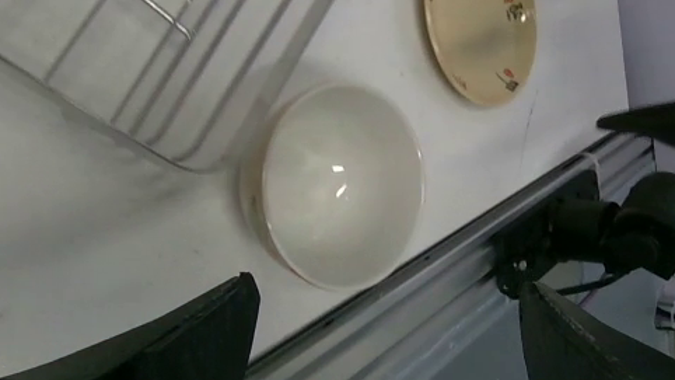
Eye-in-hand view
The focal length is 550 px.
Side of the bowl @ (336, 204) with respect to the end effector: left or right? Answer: left
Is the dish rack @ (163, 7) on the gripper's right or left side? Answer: left
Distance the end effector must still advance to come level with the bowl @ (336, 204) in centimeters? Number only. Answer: 17.1
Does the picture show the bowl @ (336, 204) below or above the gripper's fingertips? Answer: above
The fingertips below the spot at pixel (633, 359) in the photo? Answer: no
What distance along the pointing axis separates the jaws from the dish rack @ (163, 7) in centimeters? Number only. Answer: 18.6
